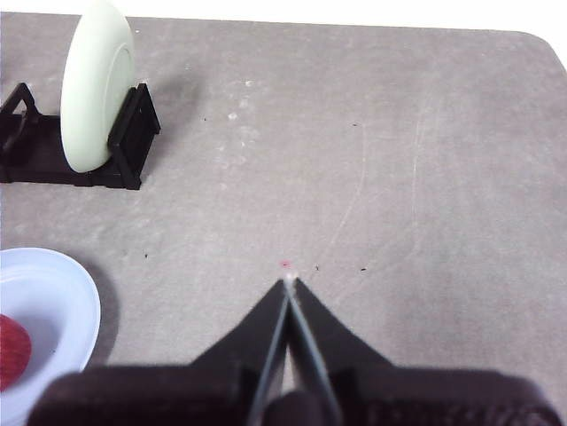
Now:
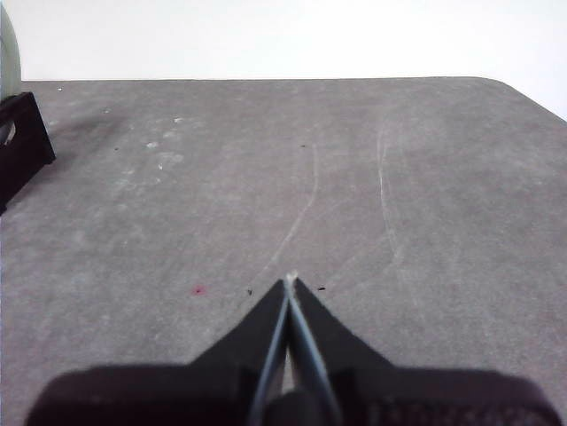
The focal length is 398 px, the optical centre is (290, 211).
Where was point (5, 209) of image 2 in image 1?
[140, 182]
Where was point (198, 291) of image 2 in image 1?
[284, 264]
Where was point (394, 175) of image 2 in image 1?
[426, 165]
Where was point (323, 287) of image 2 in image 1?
[364, 268]
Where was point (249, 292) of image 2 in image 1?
[316, 268]
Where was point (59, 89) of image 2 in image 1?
[137, 30]
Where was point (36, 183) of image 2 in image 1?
[154, 156]
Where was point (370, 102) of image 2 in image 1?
[417, 66]
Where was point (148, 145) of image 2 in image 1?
[229, 117]
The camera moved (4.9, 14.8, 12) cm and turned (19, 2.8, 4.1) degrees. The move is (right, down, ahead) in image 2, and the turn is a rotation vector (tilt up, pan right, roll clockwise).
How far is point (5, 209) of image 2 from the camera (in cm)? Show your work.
Same point in image 1: (140, 182)
Lens distortion: small
Without the rotation = (140, 182) rotated by (-19, -2.8, -4.1) degrees = (114, 330)
Parallax in y = 330 − 209 = 121 px
Pixels from centre = 330 − 211 = 119 px
Depth = (focal length × move down − pixels from centre × move ahead) ÷ parallax = (398 × 14.8 − 119 × 12) ÷ 121 = (5890.4 − 1428) ÷ 121 = 4462.4 ÷ 121 = 36.9 cm
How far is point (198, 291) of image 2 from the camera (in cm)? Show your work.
Same point in image 1: (284, 264)
Lens distortion: small
Without the rotation = (284, 264) rotated by (-19, -2.8, -4.1) degrees = (272, 411)
Parallax in y = 411 − 291 = 120 px
Pixels from centre = 411 − 211 = 200 px
Depth = (focal length × move down − pixels from centre × move ahead) ÷ parallax = (398 × 14.8 − 200 × 12) ÷ 120 = (5890.4 − 2400) ÷ 120 = 3490.4 ÷ 120 = 29.1 cm
